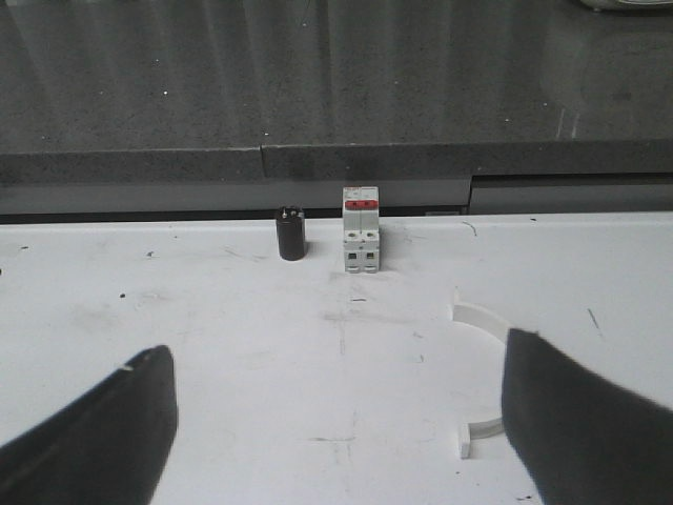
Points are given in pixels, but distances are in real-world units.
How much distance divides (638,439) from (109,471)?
0.268ft

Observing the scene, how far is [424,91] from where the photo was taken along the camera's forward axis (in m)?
0.63

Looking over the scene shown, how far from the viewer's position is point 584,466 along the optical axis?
0.09 meters

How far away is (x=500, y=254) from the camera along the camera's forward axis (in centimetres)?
53.6

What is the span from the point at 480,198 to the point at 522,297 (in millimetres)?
142

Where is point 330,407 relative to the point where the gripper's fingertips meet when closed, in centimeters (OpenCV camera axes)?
(-0.5, 9.8, 28.8)

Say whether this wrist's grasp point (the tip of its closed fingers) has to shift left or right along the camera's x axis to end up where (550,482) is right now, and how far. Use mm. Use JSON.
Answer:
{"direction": "right", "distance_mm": 38}

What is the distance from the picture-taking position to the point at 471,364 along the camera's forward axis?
431 millimetres

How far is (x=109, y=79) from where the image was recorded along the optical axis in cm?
70.9

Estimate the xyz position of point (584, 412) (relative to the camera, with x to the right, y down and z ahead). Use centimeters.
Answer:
(4.1, 2.8, 8.5)

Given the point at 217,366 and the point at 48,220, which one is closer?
the point at 217,366

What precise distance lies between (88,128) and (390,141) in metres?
0.34

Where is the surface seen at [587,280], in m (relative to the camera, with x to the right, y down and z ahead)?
(0.244, 0.038, 0.500)

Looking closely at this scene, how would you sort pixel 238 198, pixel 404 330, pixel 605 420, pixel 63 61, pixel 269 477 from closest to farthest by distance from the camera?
pixel 605 420 < pixel 269 477 < pixel 404 330 < pixel 238 198 < pixel 63 61

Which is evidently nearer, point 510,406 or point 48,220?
point 510,406

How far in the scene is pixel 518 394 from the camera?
0.362 ft

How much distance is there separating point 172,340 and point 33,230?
26.6 centimetres

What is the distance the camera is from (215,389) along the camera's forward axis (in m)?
0.42

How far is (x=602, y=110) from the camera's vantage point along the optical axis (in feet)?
1.86

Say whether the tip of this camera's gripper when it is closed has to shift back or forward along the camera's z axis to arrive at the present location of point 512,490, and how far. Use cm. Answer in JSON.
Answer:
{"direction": "forward", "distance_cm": 23.2}

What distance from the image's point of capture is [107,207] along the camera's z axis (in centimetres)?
60.7

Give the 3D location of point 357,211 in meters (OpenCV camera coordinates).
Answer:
(0.023, -0.027, 0.494)

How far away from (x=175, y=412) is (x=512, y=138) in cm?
48.7

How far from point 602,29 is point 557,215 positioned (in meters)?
0.38

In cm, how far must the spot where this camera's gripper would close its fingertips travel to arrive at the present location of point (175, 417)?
3.9

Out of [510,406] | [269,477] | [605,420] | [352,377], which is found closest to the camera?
[605,420]
